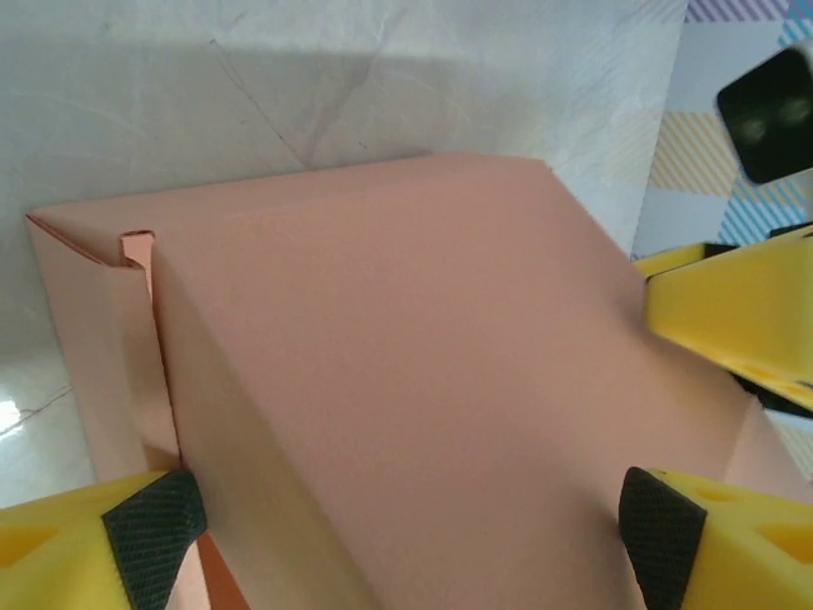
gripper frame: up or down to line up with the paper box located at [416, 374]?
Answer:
up
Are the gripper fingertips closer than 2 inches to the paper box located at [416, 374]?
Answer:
yep
